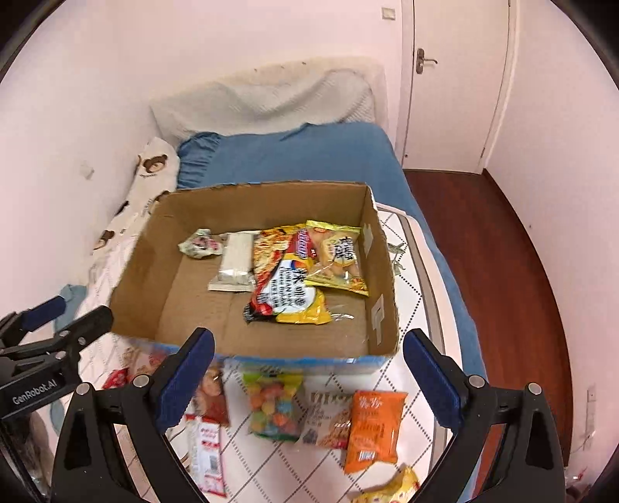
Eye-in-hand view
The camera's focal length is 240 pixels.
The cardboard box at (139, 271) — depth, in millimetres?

Looks like 289 mm.

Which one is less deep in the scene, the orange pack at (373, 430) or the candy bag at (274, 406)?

The nearer one is the orange pack.

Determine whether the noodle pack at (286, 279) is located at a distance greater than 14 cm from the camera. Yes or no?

yes

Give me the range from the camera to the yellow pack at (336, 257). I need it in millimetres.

333 mm, roughly.

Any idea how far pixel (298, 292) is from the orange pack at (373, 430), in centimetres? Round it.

Somewhere around 20 cm.

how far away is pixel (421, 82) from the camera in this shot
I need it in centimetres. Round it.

102 cm or so.

